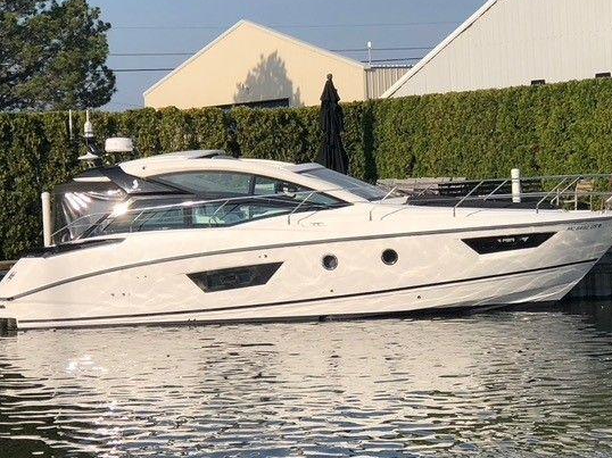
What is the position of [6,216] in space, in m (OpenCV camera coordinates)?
(-5.23, -0.22, 24.33)

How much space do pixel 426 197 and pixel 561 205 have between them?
2.56 metres

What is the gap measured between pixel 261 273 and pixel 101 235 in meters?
2.27

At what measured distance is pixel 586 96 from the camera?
2352 cm

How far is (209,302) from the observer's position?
18.6 meters

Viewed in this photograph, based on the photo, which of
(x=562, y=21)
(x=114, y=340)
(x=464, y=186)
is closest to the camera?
(x=114, y=340)

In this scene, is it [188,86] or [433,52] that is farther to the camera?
[188,86]

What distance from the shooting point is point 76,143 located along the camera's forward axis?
82.2 feet

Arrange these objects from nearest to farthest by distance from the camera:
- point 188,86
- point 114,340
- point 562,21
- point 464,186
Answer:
point 114,340 → point 464,186 → point 562,21 → point 188,86

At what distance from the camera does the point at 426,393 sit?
41.9 feet

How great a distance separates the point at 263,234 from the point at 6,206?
7.81m

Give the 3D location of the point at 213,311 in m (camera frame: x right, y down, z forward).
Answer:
(-1.25, 1.12, 18.70)

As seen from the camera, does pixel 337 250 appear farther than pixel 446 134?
No

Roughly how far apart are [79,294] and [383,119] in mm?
9650

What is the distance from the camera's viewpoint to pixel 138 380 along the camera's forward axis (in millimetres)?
14453

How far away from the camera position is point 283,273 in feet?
60.0

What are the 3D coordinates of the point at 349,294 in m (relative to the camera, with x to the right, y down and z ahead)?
(0.58, 0.87, 18.29)

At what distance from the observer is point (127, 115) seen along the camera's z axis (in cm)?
2562

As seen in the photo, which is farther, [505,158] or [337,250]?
[505,158]

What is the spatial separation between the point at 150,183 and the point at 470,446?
9.42 meters

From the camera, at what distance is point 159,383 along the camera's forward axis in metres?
14.2

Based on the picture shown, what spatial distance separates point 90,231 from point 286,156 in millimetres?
7749

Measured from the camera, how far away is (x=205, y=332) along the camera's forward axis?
1813 cm
